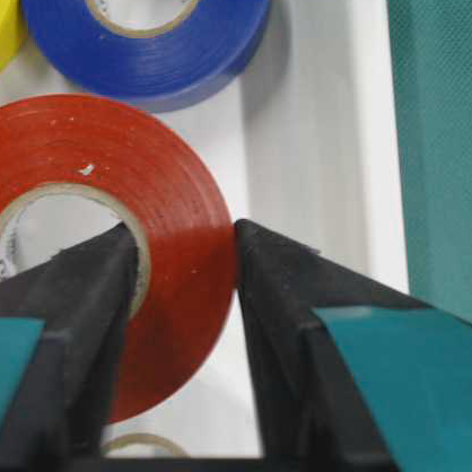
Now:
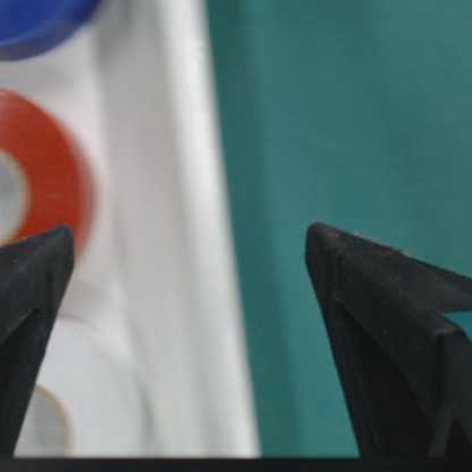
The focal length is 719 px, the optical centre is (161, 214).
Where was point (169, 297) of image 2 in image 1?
hidden
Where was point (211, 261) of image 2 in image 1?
hidden
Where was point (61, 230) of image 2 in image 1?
moved
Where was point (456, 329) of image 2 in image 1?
on the gripper
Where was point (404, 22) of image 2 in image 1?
out of view
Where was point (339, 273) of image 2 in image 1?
on the gripper
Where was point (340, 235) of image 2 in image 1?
on the gripper
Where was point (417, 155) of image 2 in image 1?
out of view
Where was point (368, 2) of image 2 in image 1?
out of view
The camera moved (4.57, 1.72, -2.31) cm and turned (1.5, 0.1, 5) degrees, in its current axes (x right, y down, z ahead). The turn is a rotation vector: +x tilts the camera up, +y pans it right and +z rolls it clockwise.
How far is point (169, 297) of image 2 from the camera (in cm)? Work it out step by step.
In image 1: hidden, so can't triangulate
Estimated depth ≈ 23.9 cm
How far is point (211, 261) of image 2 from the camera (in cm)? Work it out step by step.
In image 1: hidden, so can't triangulate
Estimated depth ≈ 19.7 cm
